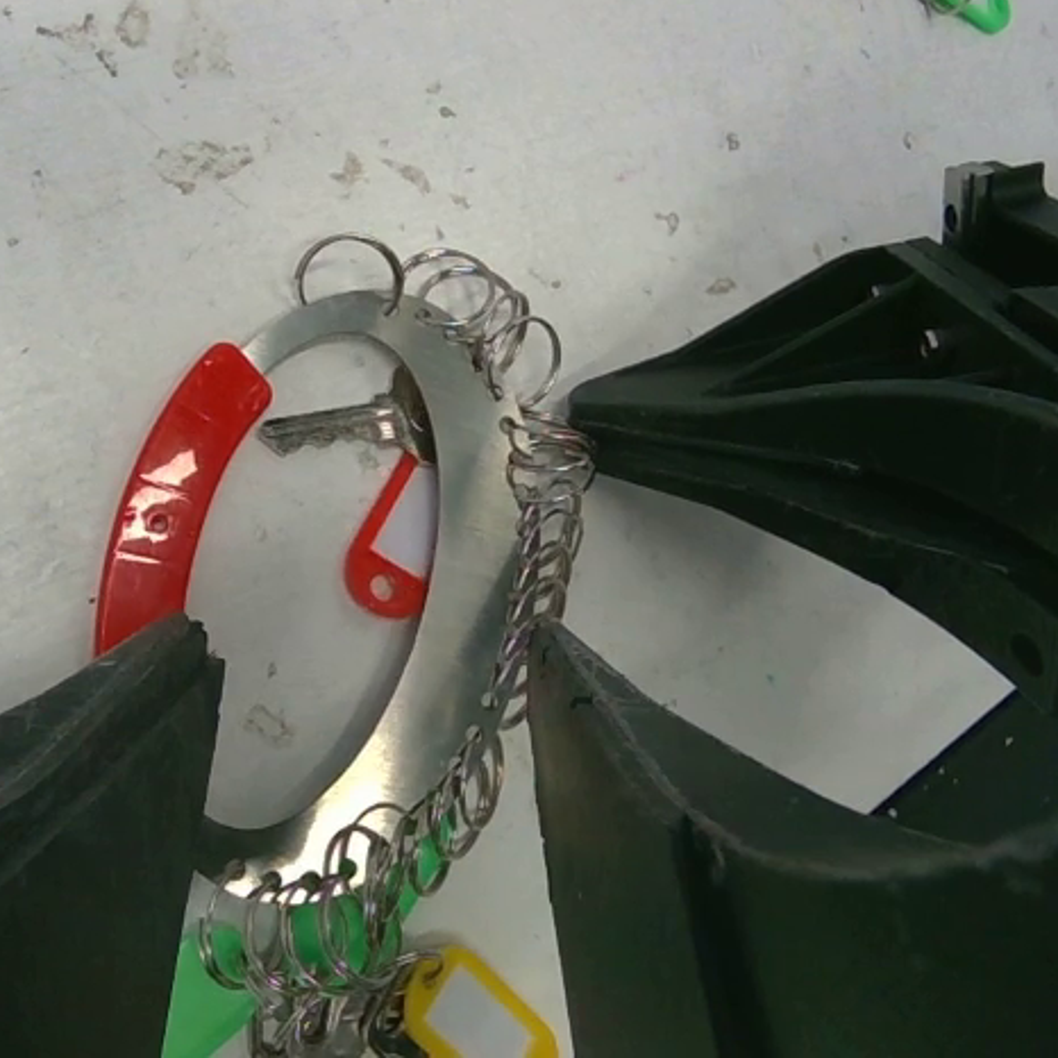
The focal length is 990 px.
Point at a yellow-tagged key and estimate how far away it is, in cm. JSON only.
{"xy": [466, 995], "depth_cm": 22.1}
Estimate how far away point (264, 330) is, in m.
0.217
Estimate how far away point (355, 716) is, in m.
0.218
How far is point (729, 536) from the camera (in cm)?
26.9
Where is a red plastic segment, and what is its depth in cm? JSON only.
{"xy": [221, 398], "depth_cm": 21.0}
